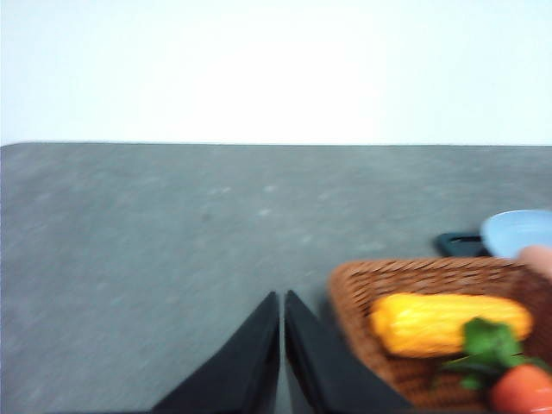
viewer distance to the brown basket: 32.3 centimeters.
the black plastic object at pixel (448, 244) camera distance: 48.3 centimeters.
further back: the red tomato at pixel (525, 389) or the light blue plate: The light blue plate.
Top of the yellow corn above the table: 6.4 centimeters.
